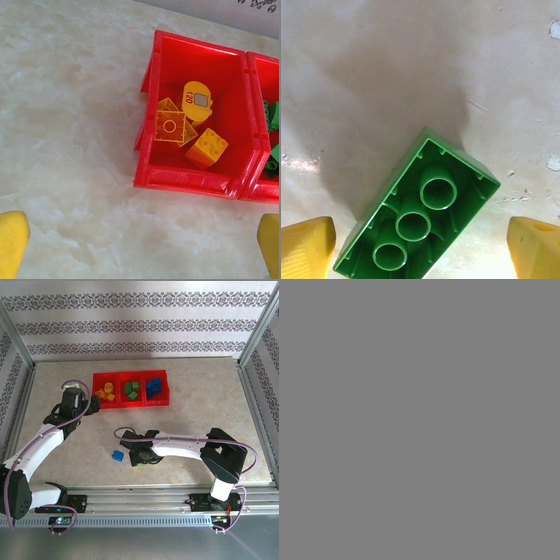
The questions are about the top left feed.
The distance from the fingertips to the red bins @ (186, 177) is 16.1 cm.
